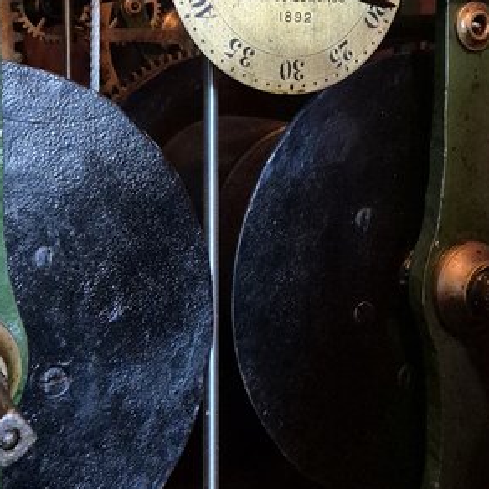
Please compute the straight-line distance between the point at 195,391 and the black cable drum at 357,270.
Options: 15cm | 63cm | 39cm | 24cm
15cm
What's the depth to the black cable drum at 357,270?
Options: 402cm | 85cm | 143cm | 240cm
85cm
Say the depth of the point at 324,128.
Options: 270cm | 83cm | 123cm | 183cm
83cm
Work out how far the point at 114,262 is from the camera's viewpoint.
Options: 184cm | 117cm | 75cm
75cm
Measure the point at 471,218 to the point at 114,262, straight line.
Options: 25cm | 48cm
25cm
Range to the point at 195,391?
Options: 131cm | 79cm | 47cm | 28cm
79cm
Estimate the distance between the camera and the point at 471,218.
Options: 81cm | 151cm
81cm
